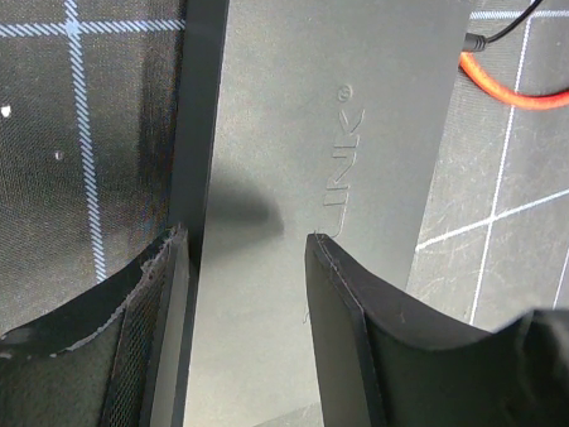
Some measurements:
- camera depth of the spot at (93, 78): 13.3 centimetres.
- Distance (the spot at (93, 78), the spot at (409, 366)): 11.5 centimetres.
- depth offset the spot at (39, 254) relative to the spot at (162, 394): 3.5 centimetres.
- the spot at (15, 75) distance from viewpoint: 12.1 centimetres.
